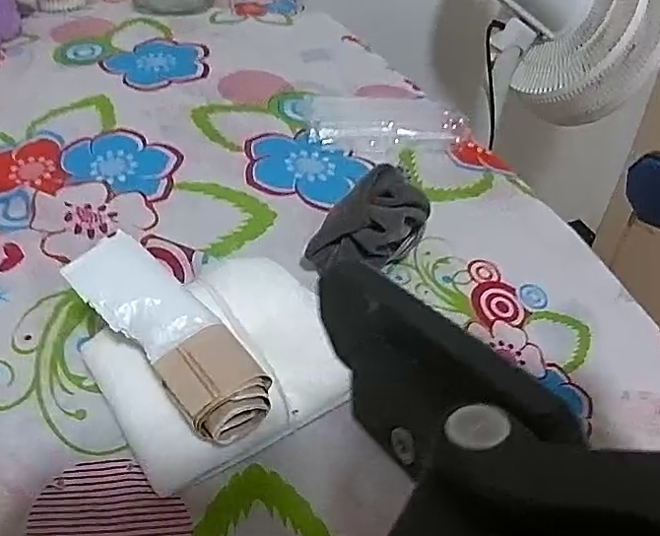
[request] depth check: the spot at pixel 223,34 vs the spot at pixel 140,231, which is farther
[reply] The spot at pixel 223,34 is the farther one.
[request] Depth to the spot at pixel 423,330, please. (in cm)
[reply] About 7.8 cm.
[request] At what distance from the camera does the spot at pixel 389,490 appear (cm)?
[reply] About 20.8 cm.
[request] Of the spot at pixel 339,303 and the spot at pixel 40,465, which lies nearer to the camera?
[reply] The spot at pixel 339,303, by the look of it.
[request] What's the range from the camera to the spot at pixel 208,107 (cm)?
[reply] It's roughly 38.3 cm from the lens.
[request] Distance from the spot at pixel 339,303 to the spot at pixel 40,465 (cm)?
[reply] Roughly 15.5 cm.
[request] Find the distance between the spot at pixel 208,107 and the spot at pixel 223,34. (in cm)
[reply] About 12.7 cm, straight-line.
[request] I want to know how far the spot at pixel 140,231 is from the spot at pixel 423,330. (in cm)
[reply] Around 23.2 cm.
